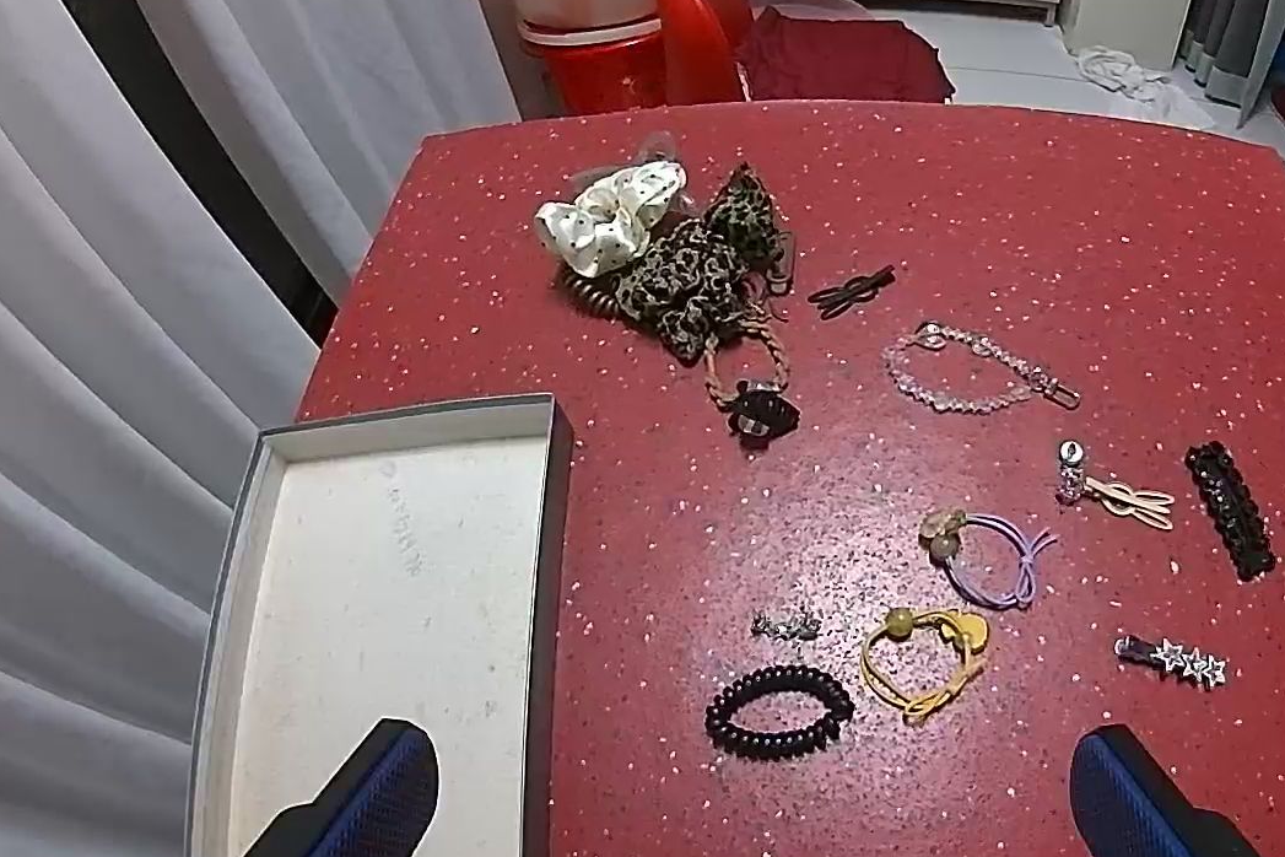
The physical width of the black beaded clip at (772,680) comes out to 4 cm.
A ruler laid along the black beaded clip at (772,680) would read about 7 cm.
